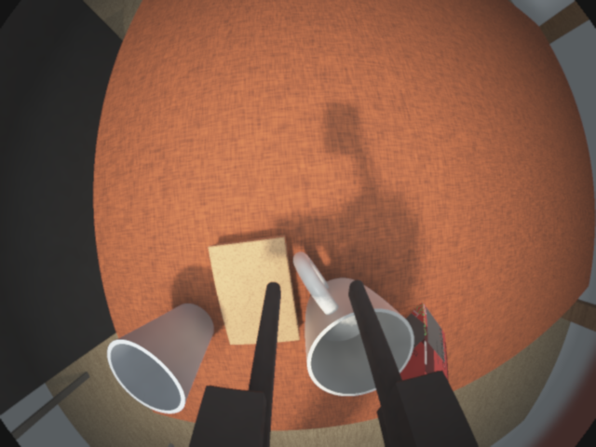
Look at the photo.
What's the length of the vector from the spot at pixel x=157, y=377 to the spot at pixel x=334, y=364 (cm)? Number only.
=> 15.3
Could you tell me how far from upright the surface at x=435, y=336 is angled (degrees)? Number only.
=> 32
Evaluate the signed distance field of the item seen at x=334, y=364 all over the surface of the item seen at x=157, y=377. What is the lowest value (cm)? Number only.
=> 8.2
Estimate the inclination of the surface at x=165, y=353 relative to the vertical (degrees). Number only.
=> 6
